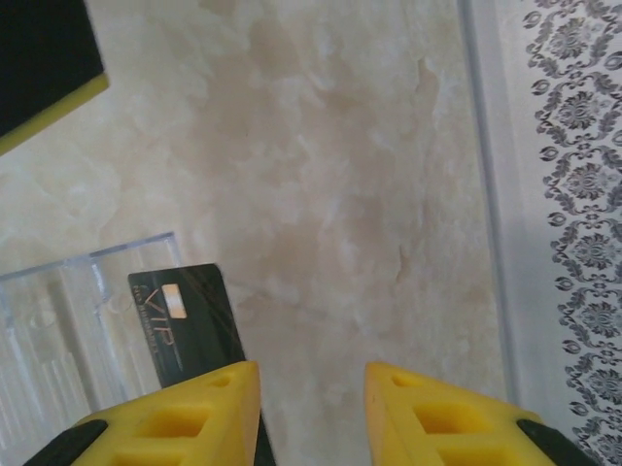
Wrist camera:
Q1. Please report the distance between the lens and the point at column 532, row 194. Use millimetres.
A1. 358

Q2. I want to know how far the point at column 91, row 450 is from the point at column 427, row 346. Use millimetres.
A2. 288

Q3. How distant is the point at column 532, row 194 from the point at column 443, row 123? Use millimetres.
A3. 114

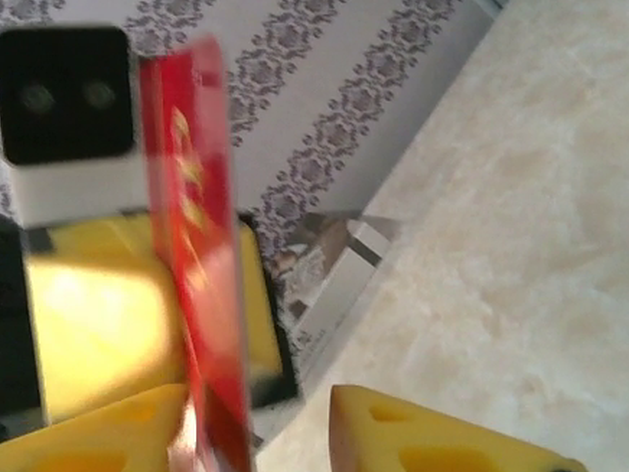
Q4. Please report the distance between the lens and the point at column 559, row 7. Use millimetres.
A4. 640

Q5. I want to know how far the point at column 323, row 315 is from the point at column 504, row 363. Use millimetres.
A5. 225

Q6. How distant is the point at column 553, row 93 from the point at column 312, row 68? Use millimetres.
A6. 309

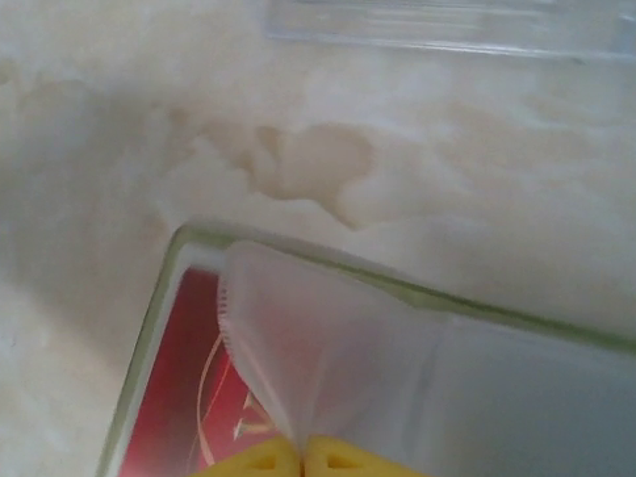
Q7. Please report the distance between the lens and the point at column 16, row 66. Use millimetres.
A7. 209

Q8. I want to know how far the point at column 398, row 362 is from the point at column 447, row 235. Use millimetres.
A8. 35

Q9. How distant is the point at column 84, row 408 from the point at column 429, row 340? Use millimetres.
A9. 114

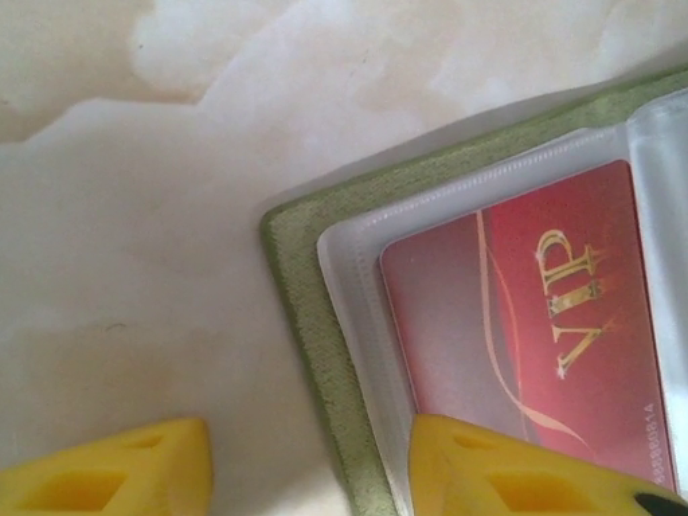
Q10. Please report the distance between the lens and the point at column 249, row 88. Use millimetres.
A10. 86

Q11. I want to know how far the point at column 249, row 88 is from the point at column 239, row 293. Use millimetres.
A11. 35

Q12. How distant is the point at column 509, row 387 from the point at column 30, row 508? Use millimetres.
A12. 86

